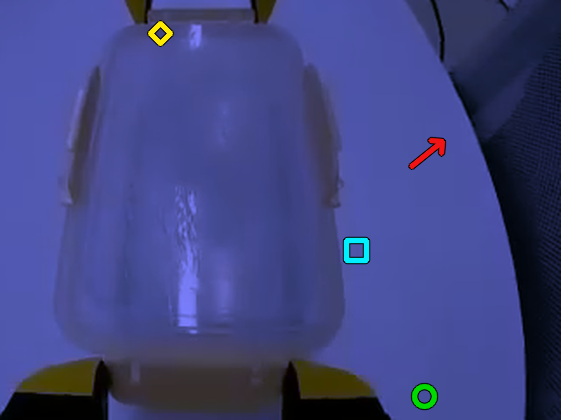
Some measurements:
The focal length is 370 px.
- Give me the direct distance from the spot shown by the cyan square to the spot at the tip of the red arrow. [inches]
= 5.0
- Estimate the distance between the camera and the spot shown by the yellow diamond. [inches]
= 6.9
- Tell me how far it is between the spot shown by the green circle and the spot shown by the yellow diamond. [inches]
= 10.6
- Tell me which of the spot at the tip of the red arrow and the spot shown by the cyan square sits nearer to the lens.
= spot shown by the cyan square
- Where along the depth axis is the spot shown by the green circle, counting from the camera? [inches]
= 8.0
